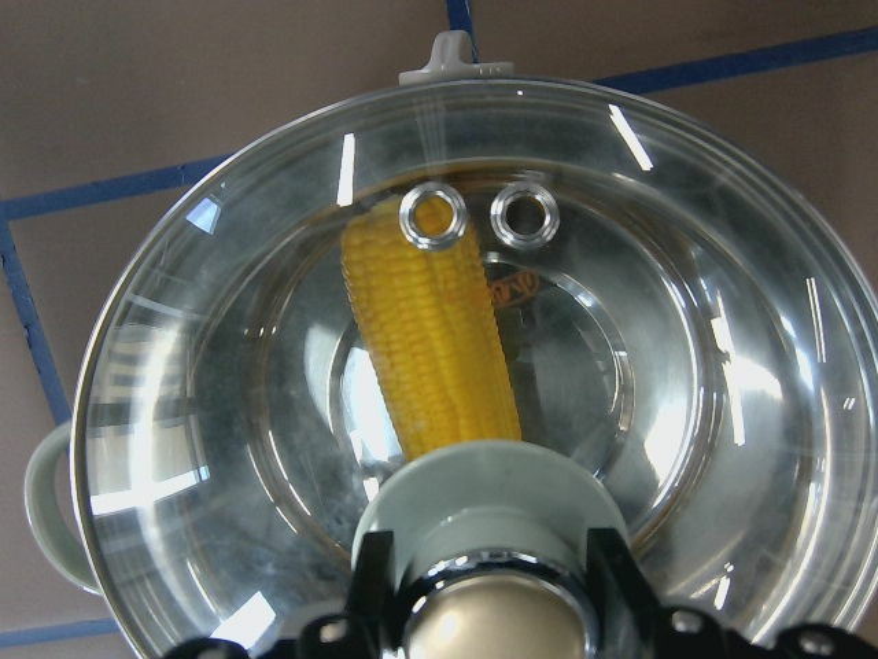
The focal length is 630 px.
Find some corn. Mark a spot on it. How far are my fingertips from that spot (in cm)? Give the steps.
Where the fingertips would meet: at (490, 563), depth: about 16.0 cm
Corn: at (421, 302), depth: about 21.6 cm
Forward = object depth - fingertip depth = 21.6 - 16.0 = 5.6 cm
Right of the fingertips: about -2.0 cm
Down from the fingertips: about -6.8 cm
Total distance = sqrt(forward^2 + right^2 + down^2) = sqrt(5.6^2 + (-2.0)^2 + (-6.8)^2) = 9.0 cm
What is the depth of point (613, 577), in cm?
13.1
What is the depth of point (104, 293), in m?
0.317
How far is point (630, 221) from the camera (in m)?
0.224
